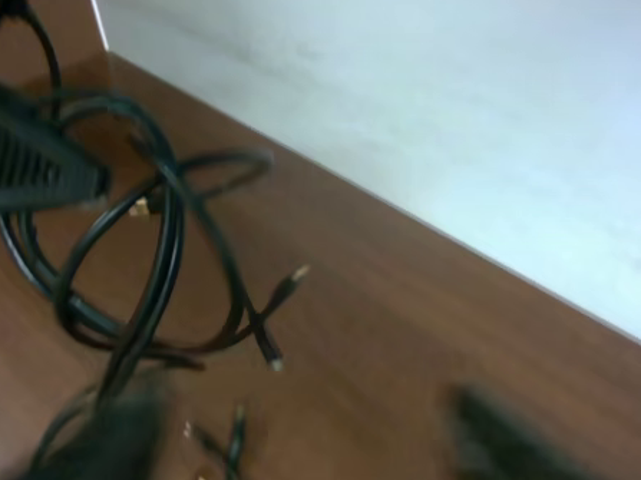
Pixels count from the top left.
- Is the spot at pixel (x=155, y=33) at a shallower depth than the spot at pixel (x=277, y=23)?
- No
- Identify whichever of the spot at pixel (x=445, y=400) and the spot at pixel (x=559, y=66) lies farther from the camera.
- The spot at pixel (x=559, y=66)
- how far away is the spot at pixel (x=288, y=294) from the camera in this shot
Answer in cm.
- 56.4 cm
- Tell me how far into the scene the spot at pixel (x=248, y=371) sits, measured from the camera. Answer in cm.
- 49.6 cm
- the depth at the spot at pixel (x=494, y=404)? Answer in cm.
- 48.7 cm
